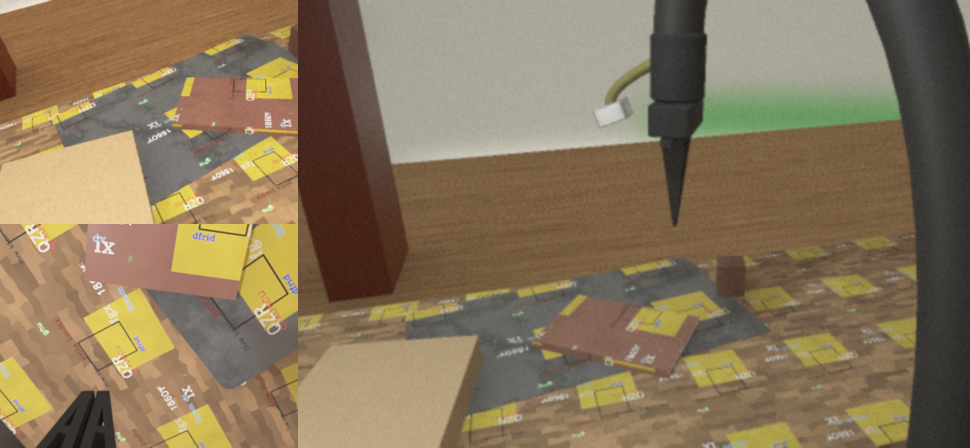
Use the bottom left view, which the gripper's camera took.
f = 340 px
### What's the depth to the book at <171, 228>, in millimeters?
Close to 303 millimeters.

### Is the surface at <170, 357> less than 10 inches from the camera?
no

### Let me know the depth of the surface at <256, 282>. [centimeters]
Looks like 33.4 centimeters.

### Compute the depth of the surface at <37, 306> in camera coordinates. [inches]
About 13.7 inches from the camera.

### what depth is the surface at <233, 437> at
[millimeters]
Around 408 millimeters.

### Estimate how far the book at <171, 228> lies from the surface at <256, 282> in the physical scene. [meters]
That's roughly 0.102 meters.

